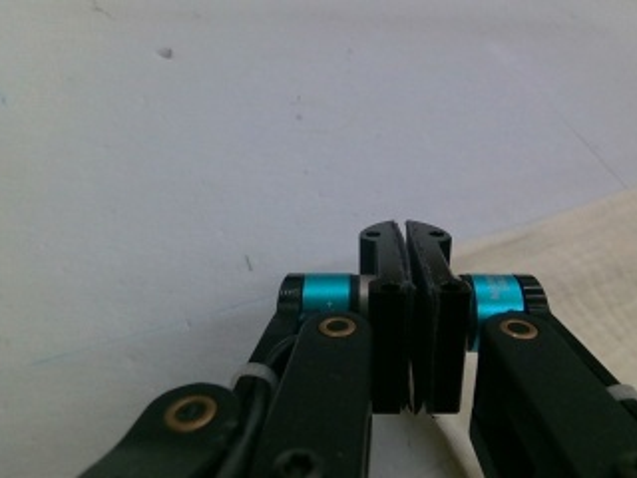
Range to point (341, 305) (inches)?
3.3 inches
At what distance from the camera does point (168, 184) appear (inches)?
5.5 inches
Which is further off, point (562, 134) or point (26, 431)?
point (562, 134)
Where along the depth axis is point (84, 160), counting from the camera (inches)?
5.4 inches
